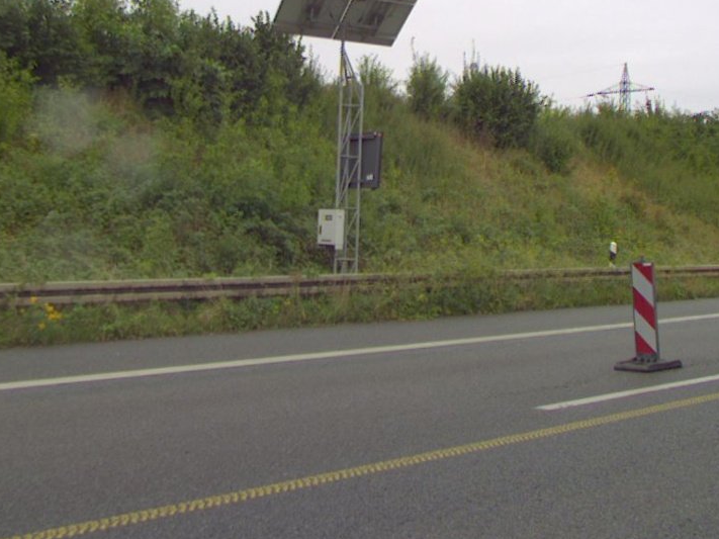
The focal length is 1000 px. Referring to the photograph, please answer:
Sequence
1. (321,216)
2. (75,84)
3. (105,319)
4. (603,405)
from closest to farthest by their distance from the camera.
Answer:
(603,405), (105,319), (321,216), (75,84)

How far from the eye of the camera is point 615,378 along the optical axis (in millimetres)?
10612

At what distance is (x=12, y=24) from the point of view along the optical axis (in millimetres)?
22323

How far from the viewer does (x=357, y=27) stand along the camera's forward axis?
67.2ft

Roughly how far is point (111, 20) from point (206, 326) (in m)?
13.3

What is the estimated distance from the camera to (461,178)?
2965 centimetres

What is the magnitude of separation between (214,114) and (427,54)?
11.6 metres

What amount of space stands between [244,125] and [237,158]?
135 inches

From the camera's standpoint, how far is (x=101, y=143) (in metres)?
22.8

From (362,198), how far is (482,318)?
3.96 metres

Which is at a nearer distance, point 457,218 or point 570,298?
point 570,298

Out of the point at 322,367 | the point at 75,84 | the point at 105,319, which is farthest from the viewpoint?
the point at 75,84

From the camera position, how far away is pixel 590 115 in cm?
4251

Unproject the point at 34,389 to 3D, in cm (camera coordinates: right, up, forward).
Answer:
(-303, -108, 920)

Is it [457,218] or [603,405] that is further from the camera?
[457,218]

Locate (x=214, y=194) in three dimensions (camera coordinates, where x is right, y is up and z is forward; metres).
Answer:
(-3.13, 1.55, 21.43)

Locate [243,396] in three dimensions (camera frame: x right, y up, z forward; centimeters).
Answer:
(-105, -110, 901)

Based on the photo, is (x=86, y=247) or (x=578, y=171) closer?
(x=86, y=247)

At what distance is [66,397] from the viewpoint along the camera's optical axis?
8.74m

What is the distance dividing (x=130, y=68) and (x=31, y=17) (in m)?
2.89

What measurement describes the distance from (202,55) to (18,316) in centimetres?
1483

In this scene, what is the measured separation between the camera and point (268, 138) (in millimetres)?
27214

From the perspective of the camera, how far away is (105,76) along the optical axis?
2468 centimetres
